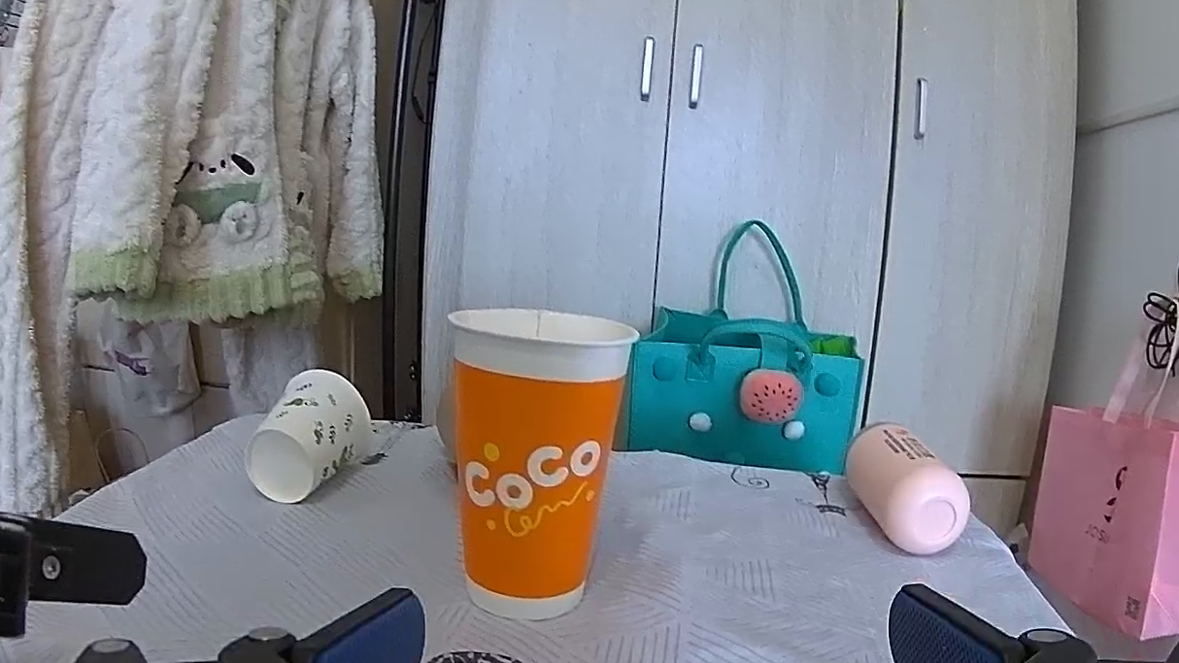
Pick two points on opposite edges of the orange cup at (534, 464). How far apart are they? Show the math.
Real span ~ 6.7 cm
Opposite edges: (456, 455), (606, 473)
Span in the image = sqrt((606 - 456)**2 + (473 - 455)**2) = 151 px
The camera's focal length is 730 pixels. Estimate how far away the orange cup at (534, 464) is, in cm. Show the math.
Distance from the camera = focal length * real span / span in the image = 730 * 6.7 / 151 = 32.4 cm
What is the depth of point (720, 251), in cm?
105.8
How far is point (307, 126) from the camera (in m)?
0.865
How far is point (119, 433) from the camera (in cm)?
125.5
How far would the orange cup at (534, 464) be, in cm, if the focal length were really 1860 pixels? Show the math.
Distance from the camera = focal length * real span / span in the image = 1860 * 6.7 / 151 = 82.5 cm
